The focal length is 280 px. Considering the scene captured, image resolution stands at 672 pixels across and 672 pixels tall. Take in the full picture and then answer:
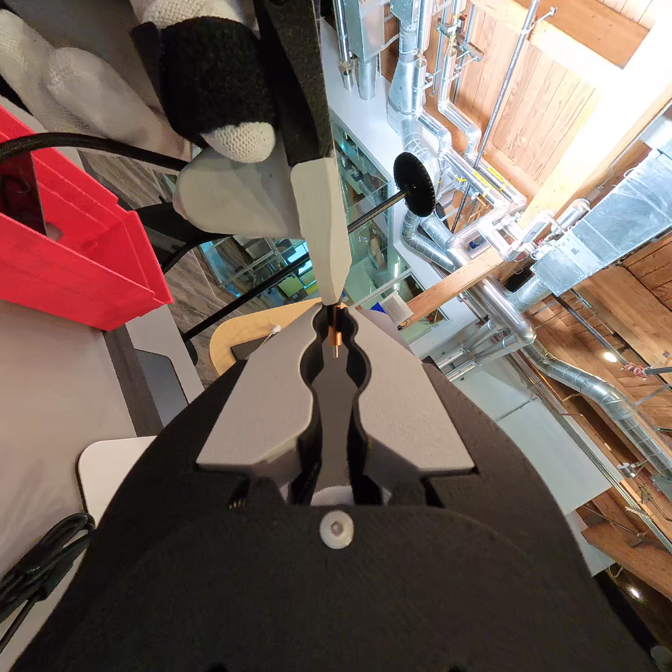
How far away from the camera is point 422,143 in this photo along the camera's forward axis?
289.3cm

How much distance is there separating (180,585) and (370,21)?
4.06 meters

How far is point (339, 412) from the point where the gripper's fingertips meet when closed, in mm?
222

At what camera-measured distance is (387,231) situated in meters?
4.32

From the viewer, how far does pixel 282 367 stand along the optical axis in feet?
0.30

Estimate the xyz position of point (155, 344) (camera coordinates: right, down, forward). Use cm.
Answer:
(-32.1, 1.5, 50.2)

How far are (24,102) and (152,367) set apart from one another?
428mm

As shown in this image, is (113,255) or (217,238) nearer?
(113,255)

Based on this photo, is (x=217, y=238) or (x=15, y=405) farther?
(x=217, y=238)

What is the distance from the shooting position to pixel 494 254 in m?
2.70

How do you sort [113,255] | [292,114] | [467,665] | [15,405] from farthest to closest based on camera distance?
1. [113,255]
2. [15,405]
3. [292,114]
4. [467,665]

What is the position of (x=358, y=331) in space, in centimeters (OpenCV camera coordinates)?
(0.9, -0.2, 11.1)

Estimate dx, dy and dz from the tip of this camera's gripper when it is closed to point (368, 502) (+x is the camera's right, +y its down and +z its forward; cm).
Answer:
(3.0, 17.1, 11.2)

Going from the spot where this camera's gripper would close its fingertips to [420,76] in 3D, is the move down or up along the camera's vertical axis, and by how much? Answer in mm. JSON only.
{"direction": "up", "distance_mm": 2285}

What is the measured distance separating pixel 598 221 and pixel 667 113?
0.57 m

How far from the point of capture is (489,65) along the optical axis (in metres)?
2.57

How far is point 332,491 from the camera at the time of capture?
0.635 feet

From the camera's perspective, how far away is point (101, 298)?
0.36 meters

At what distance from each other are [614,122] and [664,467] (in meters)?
2.74

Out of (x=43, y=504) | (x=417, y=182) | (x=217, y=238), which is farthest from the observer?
(x=417, y=182)

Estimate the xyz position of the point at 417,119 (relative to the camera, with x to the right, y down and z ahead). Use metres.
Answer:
(0.831, -2.225, 2.893)

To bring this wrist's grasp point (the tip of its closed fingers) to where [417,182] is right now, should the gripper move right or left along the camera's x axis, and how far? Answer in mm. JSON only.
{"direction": "right", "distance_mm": 498}

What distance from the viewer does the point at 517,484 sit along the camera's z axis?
0.06 meters

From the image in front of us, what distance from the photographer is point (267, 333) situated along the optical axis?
353 millimetres

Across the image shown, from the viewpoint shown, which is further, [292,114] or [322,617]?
[292,114]

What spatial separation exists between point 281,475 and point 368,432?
24 mm

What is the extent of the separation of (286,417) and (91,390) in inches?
15.13
